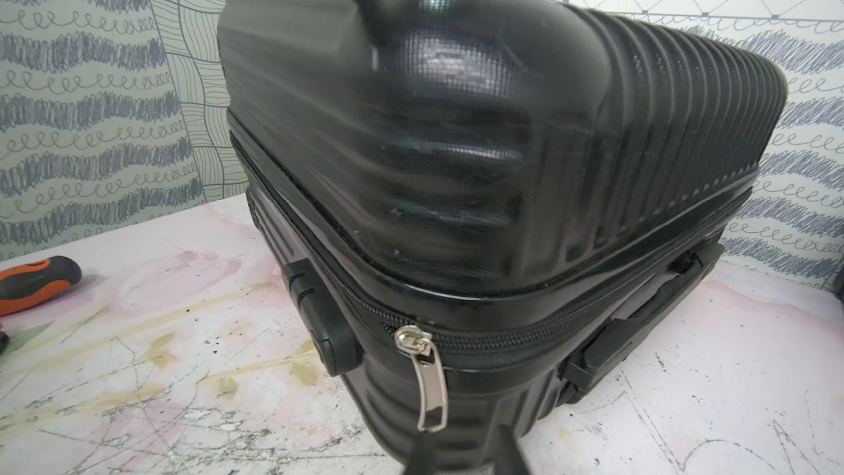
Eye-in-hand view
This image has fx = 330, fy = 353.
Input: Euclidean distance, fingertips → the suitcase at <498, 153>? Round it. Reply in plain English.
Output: The separation between the fingertips and the suitcase at <498, 153> measures 8 centimeters.
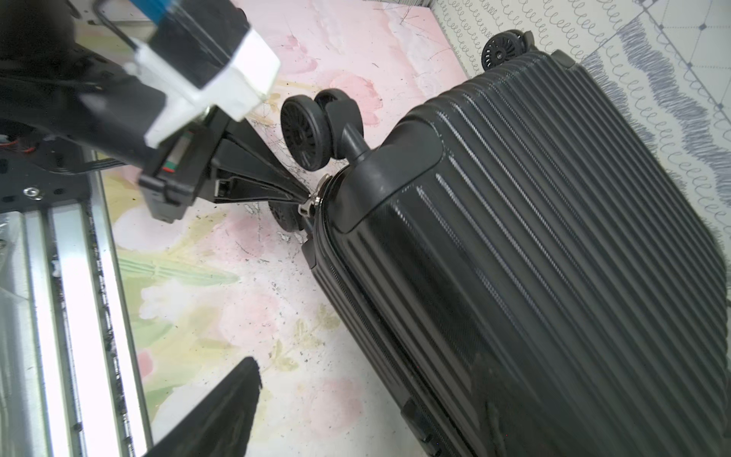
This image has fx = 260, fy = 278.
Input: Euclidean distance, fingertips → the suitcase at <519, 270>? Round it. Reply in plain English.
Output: The separation between the fingertips and the suitcase at <519, 270> measures 12 centimeters.
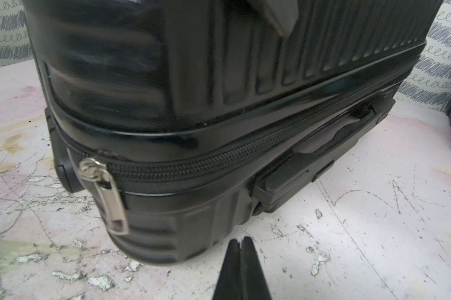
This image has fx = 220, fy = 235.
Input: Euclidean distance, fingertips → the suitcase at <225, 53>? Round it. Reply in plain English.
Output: The separation between the fingertips and the suitcase at <225, 53> measures 8 centimeters.
